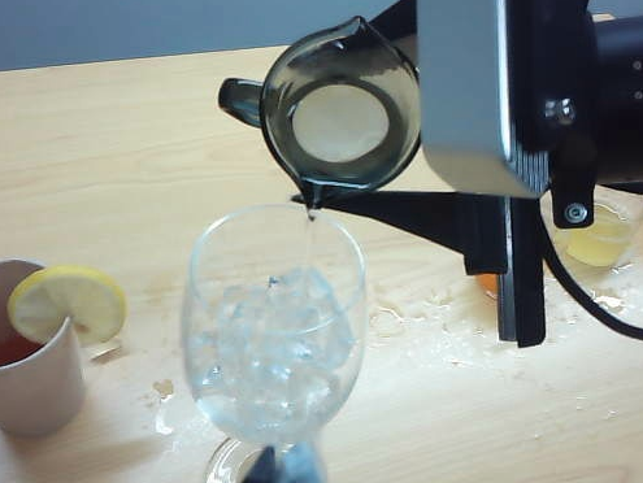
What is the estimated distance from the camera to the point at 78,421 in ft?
1.247

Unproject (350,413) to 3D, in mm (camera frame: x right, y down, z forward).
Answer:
(19, 116, 398)

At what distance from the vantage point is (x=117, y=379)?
40.2 cm

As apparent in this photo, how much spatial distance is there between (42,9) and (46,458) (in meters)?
0.664

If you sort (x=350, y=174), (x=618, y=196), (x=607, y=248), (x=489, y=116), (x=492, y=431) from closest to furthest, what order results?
(x=489, y=116), (x=350, y=174), (x=492, y=431), (x=607, y=248), (x=618, y=196)

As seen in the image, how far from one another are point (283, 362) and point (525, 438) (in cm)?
23.0

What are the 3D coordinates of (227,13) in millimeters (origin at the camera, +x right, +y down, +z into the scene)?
(-140, -342, 887)

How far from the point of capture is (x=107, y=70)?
0.662 meters

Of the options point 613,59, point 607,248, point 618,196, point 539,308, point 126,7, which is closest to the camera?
point 613,59

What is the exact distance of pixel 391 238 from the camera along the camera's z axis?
51.7 cm

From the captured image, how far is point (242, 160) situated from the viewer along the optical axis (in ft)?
1.882

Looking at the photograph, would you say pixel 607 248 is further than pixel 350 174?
Yes

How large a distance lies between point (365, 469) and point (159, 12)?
72.6 centimetres

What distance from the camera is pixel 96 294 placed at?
1.063ft

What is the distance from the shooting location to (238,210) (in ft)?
1.711

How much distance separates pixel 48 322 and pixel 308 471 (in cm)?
17.6

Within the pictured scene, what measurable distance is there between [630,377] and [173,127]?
466 millimetres

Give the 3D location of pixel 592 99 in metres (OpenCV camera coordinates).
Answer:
(0.088, -0.046, 0.189)

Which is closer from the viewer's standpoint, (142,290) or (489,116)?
(489,116)

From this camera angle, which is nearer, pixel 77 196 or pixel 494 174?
pixel 494 174

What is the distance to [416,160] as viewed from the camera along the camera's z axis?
1.948 feet

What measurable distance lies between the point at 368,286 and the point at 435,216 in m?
0.257

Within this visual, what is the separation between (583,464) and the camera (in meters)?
0.385
